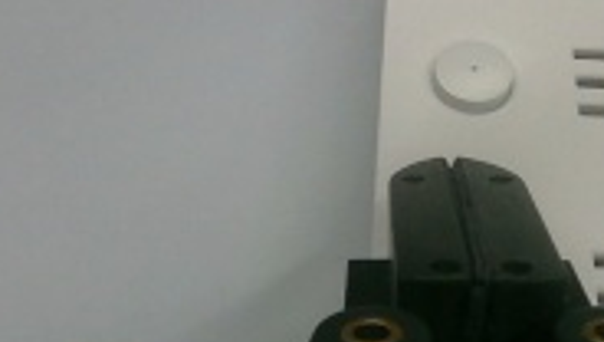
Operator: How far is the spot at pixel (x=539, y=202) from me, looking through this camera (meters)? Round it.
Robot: 0.11
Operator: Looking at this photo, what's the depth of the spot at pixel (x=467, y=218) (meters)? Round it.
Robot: 0.09
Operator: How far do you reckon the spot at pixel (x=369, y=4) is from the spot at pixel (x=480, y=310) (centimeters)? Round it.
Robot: 12
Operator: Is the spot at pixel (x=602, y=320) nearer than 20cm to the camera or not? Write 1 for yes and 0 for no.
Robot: 1
